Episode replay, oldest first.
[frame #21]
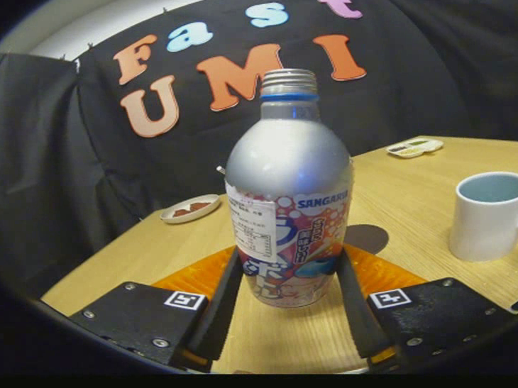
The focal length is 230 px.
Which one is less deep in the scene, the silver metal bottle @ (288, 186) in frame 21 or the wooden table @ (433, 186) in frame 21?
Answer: the silver metal bottle
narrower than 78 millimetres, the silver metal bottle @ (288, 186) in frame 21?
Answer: yes
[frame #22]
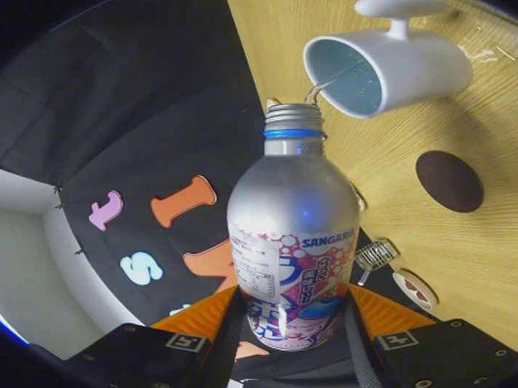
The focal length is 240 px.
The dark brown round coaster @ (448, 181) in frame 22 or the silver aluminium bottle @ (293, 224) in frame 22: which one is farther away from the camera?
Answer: the dark brown round coaster
